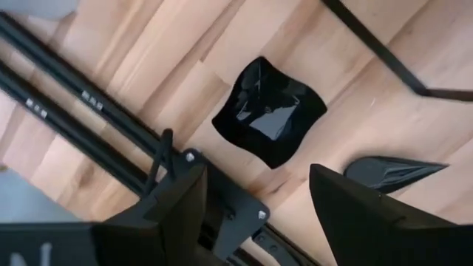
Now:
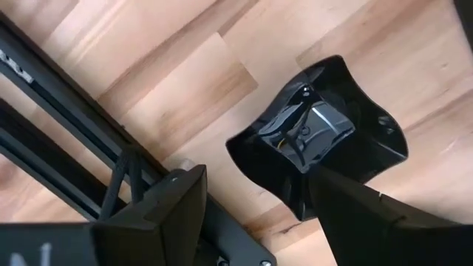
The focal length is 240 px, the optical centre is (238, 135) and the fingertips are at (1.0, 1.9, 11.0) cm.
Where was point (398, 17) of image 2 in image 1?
[303, 29]
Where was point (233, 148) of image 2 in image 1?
[218, 125]
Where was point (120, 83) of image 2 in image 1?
[149, 102]
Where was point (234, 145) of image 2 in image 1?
[218, 122]
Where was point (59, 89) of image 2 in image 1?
[116, 112]
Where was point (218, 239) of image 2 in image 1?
[225, 199]
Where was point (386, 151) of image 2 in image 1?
[316, 109]
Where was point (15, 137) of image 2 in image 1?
[94, 145]
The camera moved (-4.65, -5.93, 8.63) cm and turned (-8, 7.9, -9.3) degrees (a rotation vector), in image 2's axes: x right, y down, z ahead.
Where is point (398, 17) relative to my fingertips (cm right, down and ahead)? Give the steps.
Same point in image 1: (303, 29)
Lens distortion: small
With the camera's turn undone = (303, 29) rotated by (8, -7.9, 9.3) degrees = (291, 1)
Parallax in x = 291 - 398 = -107 px
Pixels from centre = 291 - 238 = 53 px
Depth = (focal length * move right - pixels from centre * move ahead) / parallax = (240 * (-4.65) - 53 * 8.63) / (-107) = (-1116 - 457.39) / (-107) = -1573.39 / (-107) = 14.7 cm
Right of the camera ≈ 9.9 cm
Down from the camera ≈ -7.3 cm
From the fingertips = (right, down, depth) - fingertips = (9.9, -7.3, 14.7) - (1.0, 1.9, 11.0) = (8.9, -9.2, 3.7) cm
Would closing now pinch that exact spot? no
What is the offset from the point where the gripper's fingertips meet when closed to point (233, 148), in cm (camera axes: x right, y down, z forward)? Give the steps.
Same point in image 1: (218, 125)
Lens distortion: small
With the camera's turn undone = (218, 125) rotated by (8, -7.9, 9.3) degrees = (188, 85)
Parallax in y = 85 - 148 = -63 px
Pixels from centre = 85 - 135 = -50 px
Depth = (focal length * move down - pixels from centre * move ahead) / parallax = (240 * (-5.93) - (-50) * 8.63) / (-63) = (-1423.2 - (-431.5)) / (-63) = -991.7 / (-63) = 15.7 cm
Right of the camera = (x - centre x) * depth / focal length = (233 - 238) * 15.7 / 240 = -0.3 cm
Down from the camera = (y - centre y) * depth / focal length = (148 - 135) * 15.7 / 240 = 0.9 cm
From the fingertips = (right, down, depth) - fingertips = (-0.3, 0.9, 15.7) - (1.0, 1.9, 11.0) = (-1.3, -1.0, 4.7) cm
Would closing now pinch that exact spot? no
